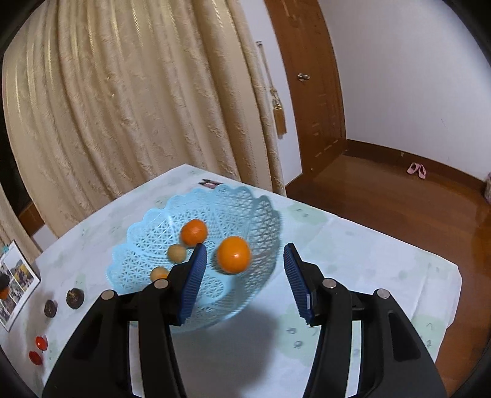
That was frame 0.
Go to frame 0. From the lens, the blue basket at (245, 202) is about 25.1 cm away.
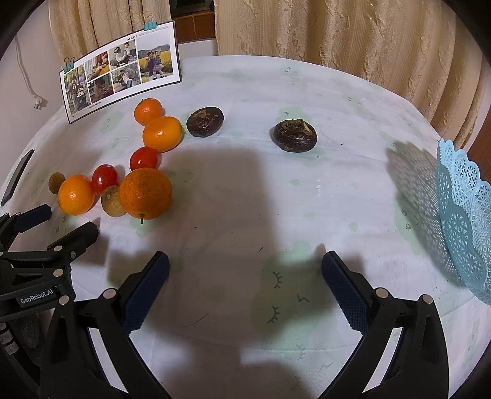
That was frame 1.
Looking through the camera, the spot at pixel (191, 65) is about 33.8 cm away.
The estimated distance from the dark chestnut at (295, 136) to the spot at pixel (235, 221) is 9.4 cm.
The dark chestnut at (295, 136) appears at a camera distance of 15.9 cm.
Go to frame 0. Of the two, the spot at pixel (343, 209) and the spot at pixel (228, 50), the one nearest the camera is the spot at pixel (228, 50).
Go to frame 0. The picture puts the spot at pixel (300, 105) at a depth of 132.6 cm.
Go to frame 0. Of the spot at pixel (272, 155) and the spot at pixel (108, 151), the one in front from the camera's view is the spot at pixel (108, 151).
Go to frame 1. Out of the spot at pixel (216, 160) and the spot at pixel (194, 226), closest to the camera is the spot at pixel (194, 226).
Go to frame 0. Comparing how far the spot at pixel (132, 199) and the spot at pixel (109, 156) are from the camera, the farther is the spot at pixel (109, 156).
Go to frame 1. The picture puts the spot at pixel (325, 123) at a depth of 20.5 cm.
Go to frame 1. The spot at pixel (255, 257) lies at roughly 11.5 cm from the camera.
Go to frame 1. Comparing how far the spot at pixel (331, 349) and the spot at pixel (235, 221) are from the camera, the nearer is the spot at pixel (331, 349).
